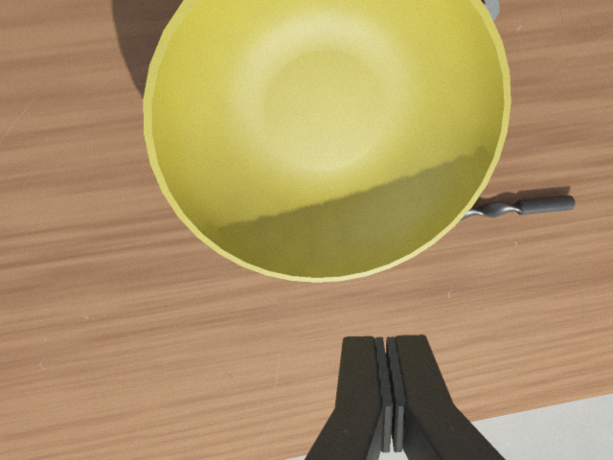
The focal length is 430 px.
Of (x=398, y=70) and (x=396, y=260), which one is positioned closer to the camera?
(x=398, y=70)

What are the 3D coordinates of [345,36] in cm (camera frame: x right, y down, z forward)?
(1.8, -8.7, 19.3)

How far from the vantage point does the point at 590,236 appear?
28.4 cm

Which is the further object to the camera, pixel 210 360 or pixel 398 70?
pixel 210 360

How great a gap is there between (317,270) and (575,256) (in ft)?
0.649

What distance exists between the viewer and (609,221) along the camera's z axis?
278mm

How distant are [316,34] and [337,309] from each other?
180 mm

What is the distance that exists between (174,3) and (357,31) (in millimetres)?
79

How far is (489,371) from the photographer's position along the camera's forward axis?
1.196 ft

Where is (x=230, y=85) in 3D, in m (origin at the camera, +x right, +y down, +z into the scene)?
(-0.034, -0.066, 0.199)

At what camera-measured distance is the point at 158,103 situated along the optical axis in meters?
0.172

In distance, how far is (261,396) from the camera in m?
0.350

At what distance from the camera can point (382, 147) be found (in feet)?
0.743

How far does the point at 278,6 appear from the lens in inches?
7.00

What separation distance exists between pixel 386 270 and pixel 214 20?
7.14 inches

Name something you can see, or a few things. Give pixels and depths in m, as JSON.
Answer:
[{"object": "bowl", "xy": [326, 127], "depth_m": 0.218}]

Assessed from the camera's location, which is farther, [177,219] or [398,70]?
[177,219]

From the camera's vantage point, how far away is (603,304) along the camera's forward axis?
0.328 metres
